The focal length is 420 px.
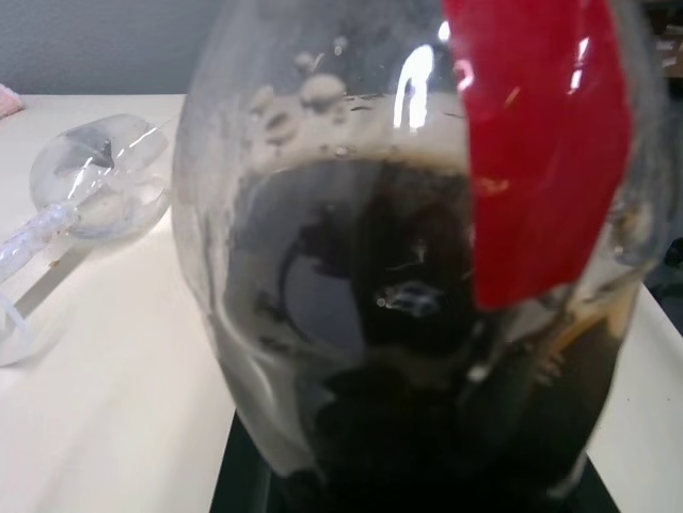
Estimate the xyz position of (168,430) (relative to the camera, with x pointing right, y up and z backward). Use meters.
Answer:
(-0.068, -0.066, -0.163)

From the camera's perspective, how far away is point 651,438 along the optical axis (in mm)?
164

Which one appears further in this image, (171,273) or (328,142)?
(171,273)

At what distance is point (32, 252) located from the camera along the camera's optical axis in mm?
228

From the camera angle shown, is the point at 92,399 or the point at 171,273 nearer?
the point at 92,399

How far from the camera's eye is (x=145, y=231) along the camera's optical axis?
27.8cm

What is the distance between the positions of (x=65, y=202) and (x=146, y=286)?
0.08 m

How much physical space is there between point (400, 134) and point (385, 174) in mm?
18

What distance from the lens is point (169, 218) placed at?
0.29 m

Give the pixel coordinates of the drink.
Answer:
(428,353)

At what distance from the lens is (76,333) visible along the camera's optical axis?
0.679 feet

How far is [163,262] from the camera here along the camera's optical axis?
25.1 centimetres

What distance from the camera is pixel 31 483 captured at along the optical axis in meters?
0.15

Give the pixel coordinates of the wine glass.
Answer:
[102, 176]

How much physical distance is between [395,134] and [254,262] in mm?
63

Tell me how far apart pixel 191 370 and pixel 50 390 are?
2.40 inches

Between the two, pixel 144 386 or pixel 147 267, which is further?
pixel 147 267

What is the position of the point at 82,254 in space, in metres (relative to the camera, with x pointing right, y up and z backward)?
(-0.163, 0.004, -0.261)

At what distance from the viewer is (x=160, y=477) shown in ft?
0.49
